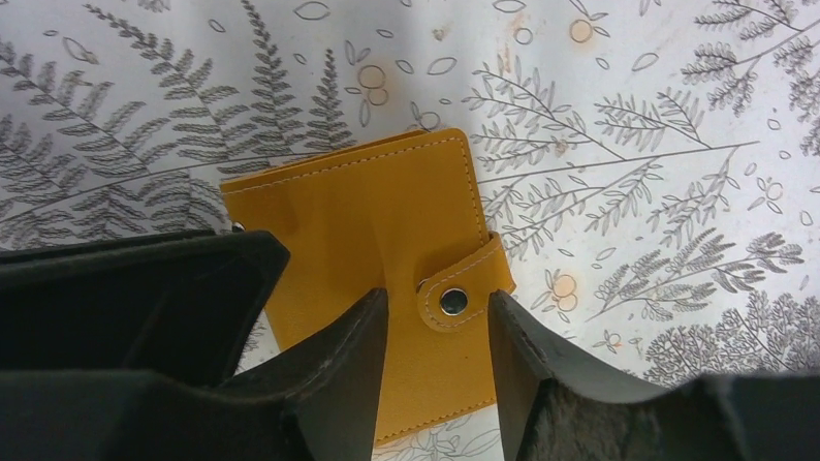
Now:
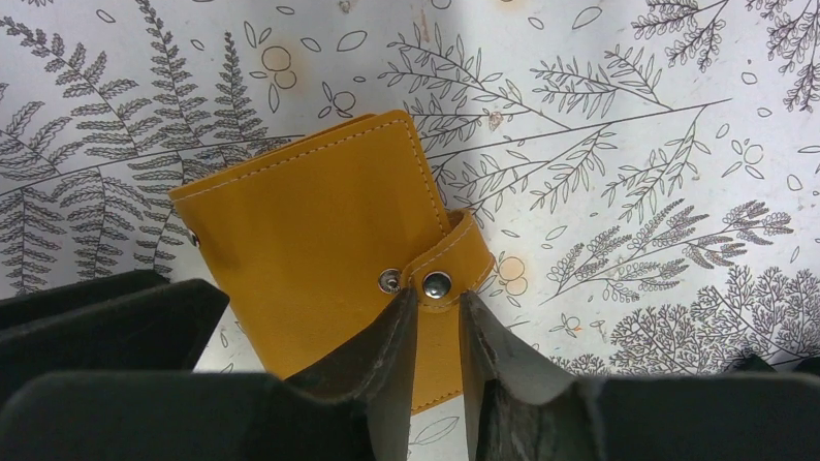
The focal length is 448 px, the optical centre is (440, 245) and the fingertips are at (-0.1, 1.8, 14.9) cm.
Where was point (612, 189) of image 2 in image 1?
[656, 216]
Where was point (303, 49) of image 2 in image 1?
[397, 70]
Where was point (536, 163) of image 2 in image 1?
[593, 189]
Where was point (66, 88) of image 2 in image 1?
[169, 90]
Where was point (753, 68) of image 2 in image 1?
[777, 116]
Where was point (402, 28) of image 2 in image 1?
[487, 58]
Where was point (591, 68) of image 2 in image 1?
[645, 107]
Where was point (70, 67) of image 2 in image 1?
[176, 71]
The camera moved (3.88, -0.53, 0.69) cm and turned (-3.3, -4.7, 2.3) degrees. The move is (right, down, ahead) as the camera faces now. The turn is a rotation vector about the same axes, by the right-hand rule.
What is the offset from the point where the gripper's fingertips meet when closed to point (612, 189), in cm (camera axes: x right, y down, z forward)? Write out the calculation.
In image 1: (656, 216)
Lens distortion: small
With the camera's turn undone = (656, 216) rotated by (3.3, 4.7, -2.3) degrees = (703, 178)
Disparity in x = 703 − 612 = 91 px
Pixels from centre = 703 − 440 = 263 px
Depth = (focal length × move right − pixels from centre × move ahead) ÷ disparity = (448 × 3.88 − 263 × 0.69) ÷ 91 = (1738.24 − 181.47) ÷ 91 = 1556.77 ÷ 91 = 17.1 cm
Right of the camera = (x − centre x) × depth ÷ focal length = (612 − 440) × 17.1 ÷ 448 = 6.6 cm
Down from the camera = (y − centre y) × depth ÷ focal length = (189 − 245) × 17.1 ÷ 448 = -2.1 cm
Offset = (right, down, depth) − fingertips = (6.6, -2.1, 17.1) − (-0.1, 1.8, 14.9) = (6.7, -3.9, 2.2) cm
Between the fingers? no
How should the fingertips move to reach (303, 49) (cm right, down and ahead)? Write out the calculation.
In image 1: (397, 70)
Lens distortion: small
With the camera's turn undone = (397, 70) rotated by (3.3, 4.7, -2.3) degrees = (426, 42)
Disparity in x = 426 − 303 = 123 px
Pixels from centre = 426 − 440 = -14 px
Depth = (focal length × move right − pixels from centre × move ahead) ÷ disparity = (448 × 3.88 − (-14) × 0.69) ÷ 123 = (1738.24 − (-9.66)) ÷ 123 = 1747.9 ÷ 123 = 14.2 cm
Right of the camera = (x − centre x) × depth ÷ focal length = (303 − 440) × 14.2 ÷ 448 = -4.3 cm
Down from the camera = (y − centre y) × depth ÷ focal length = (49 − 245) × 14.2 ÷ 448 = -6.2 cm
Offset = (right, down, depth) − fingertips = (-4.3, -6.2, 14.2) − (-0.1, 1.8, 14.9) = (-4.2, -8.0, -0.7) cm
Between the fingers? no
